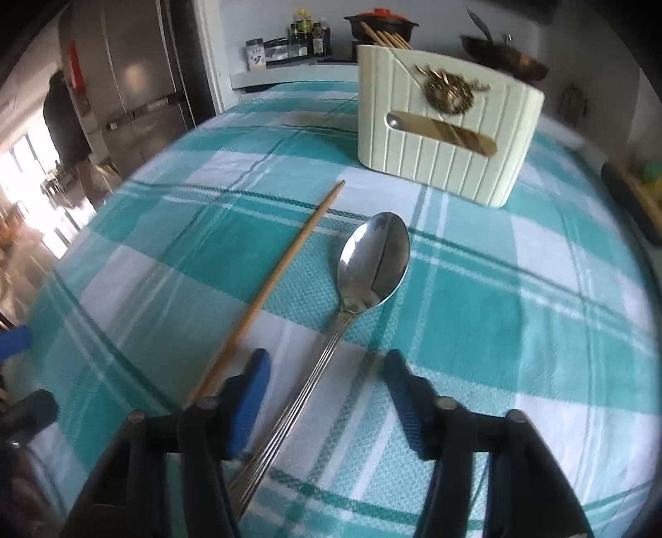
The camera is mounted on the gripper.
Prompt: What's the camera depth reading for the surface at (x=272, y=119), in m? Leave out the unit.
Response: 0.344

Prompt: Depth reading at the surface at (x=171, y=183), in m? Leave out the unit.
Response: 0.249

Prompt: Tell me if the surface at (x=274, y=329) is nearer to the camera than 0.074 meters. Return a boolean.
Response: False

Prompt: Find the depth of the surface at (x=255, y=457). (Unit: m) Leave out the unit.
Response: 0.099

Prompt: Estimate depth: the surface at (x=140, y=371). (Unit: m) Leave out the unit.
Response: 0.123

